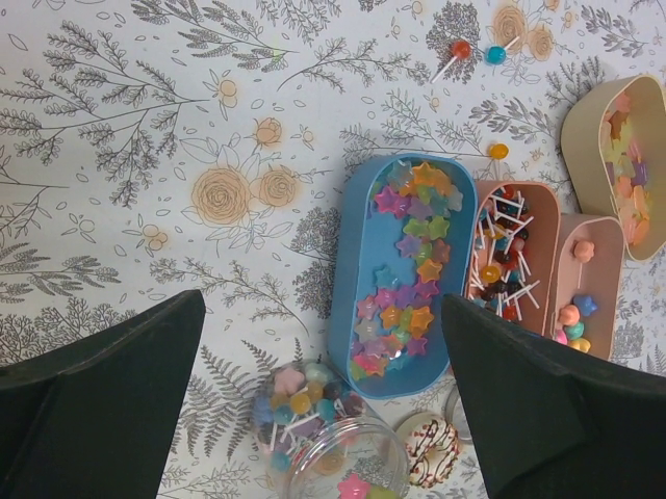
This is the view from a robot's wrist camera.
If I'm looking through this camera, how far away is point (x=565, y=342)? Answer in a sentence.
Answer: That's 17.3 inches.
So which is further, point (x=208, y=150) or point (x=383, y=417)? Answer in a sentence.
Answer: Point (x=383, y=417) is more distant.
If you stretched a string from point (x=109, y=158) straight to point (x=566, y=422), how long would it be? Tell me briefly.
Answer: approx 10.4 inches
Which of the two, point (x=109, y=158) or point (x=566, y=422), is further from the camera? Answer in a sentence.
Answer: Point (x=109, y=158) sits farther back.
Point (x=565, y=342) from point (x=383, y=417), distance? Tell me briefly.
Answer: 8.8 inches or so.
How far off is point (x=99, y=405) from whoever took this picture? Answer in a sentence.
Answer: The camera is 3.3 inches from point (x=99, y=405).
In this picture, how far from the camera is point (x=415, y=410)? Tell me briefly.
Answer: Somewhere near 15.6 inches.
